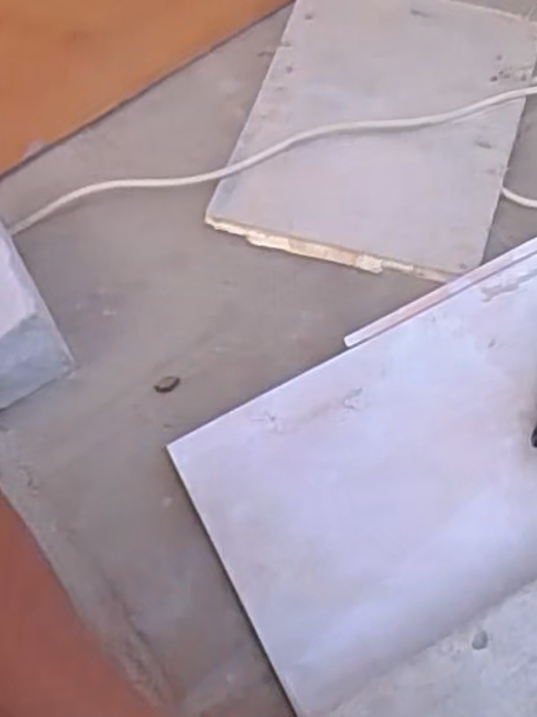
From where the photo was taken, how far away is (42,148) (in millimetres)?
793

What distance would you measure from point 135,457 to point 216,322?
12.5cm

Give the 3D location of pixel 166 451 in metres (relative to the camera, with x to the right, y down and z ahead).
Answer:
(-0.073, 0.067, 0.648)

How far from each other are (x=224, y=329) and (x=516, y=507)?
0.27 m

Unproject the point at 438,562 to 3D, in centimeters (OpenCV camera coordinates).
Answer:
(11.8, 14.1, 58.6)

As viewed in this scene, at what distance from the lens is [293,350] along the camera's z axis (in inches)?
26.63

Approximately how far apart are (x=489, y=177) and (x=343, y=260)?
0.486 feet

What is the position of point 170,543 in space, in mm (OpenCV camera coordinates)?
(-67, 131, 629)

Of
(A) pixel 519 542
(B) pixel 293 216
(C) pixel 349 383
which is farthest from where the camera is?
(B) pixel 293 216

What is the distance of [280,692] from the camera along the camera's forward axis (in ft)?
1.87

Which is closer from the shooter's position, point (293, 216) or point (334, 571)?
point (334, 571)

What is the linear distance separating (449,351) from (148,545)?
10.33 inches

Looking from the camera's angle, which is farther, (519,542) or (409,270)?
(409,270)

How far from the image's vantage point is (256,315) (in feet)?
2.29

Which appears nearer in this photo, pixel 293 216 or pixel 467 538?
pixel 467 538

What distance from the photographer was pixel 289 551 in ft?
1.98

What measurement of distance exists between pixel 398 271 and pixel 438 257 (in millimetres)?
35

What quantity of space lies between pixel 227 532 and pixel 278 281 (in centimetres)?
21.4

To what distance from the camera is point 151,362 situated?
700 millimetres

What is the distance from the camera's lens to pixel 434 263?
690 millimetres

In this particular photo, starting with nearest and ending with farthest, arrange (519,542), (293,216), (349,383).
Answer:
1. (519,542)
2. (349,383)
3. (293,216)

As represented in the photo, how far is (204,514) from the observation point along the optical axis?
0.62 metres

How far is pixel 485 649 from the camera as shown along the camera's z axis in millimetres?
494
